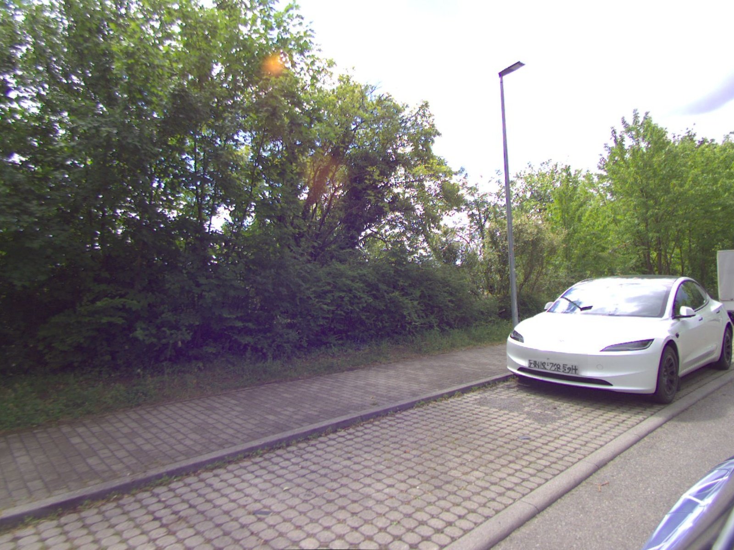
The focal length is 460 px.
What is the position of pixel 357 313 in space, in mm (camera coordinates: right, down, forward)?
(-192, 686, 8521)

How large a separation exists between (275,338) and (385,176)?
4.74m

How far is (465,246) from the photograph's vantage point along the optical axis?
12.3 metres

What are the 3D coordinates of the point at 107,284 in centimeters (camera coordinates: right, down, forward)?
(-383, 14, 645)

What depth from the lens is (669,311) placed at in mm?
5912

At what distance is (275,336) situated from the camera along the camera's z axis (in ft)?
23.5

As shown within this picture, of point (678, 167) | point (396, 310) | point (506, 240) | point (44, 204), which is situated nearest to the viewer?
point (44, 204)

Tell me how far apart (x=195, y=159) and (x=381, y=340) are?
4635mm

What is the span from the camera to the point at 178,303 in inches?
260

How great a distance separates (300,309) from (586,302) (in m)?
4.75

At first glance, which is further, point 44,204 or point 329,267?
point 329,267

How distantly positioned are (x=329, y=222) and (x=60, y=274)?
6453mm

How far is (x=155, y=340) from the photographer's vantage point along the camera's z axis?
239 inches

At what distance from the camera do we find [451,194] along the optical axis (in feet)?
36.8

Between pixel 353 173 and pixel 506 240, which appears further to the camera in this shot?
pixel 506 240

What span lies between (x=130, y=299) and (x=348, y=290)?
362 cm

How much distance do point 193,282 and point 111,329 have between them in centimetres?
127

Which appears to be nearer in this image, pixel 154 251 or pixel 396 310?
pixel 154 251

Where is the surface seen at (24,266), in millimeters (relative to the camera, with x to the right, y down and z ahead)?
(-4015, -99, 5043)

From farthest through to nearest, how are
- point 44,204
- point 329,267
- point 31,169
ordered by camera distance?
point 329,267
point 44,204
point 31,169

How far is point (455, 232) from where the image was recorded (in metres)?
14.7

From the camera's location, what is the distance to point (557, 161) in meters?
48.1

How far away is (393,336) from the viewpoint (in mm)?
9146
